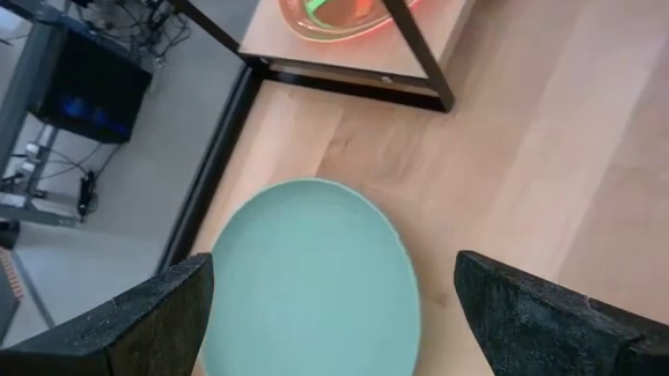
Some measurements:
my fingertips and the teal plate at (316, 300): how far apart?
[A] 7.5 inches
[B] 3.8 inches
A
